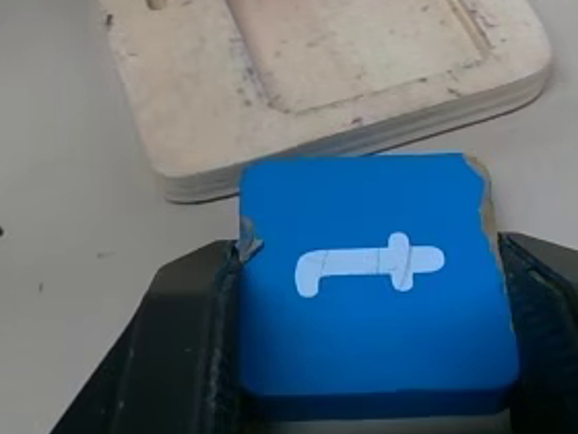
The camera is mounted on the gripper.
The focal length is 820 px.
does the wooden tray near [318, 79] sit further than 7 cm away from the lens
yes

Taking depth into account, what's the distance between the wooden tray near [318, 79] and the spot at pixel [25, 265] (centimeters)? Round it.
about 5 cm

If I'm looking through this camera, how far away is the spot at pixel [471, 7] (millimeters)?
about 118 mm

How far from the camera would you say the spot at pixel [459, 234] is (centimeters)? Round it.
about 9 cm

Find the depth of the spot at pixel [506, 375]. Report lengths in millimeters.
about 84 mm

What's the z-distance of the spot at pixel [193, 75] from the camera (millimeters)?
about 117 mm

